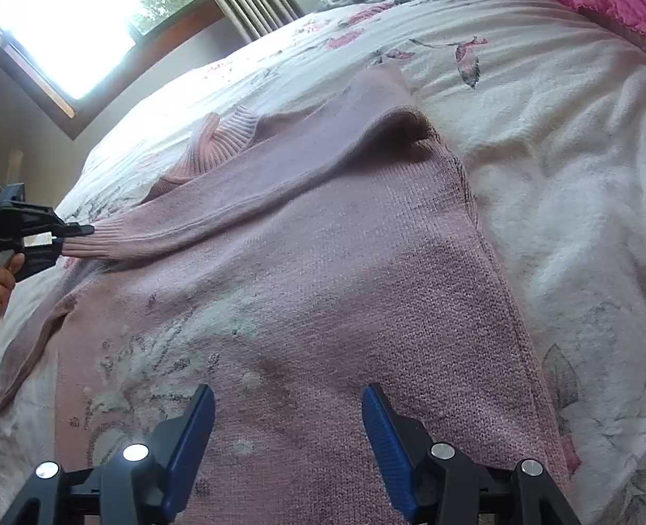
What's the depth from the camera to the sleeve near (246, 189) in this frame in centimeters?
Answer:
32.4cm
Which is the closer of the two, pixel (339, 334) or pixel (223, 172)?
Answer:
Pixel (339, 334)
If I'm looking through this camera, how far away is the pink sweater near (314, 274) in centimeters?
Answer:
20.7cm
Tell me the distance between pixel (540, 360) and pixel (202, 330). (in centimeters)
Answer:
22.3cm
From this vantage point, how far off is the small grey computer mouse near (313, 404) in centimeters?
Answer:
I don't see a small grey computer mouse.
